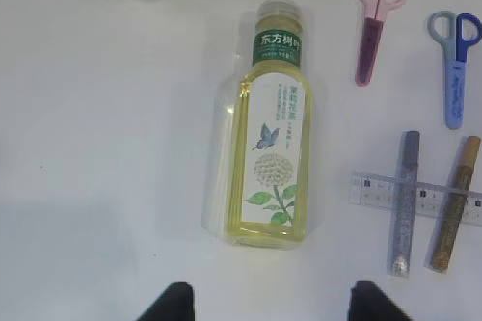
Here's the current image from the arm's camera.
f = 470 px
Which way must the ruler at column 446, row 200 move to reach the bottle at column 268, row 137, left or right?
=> Left
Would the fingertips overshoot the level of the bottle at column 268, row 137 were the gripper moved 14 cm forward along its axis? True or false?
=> False
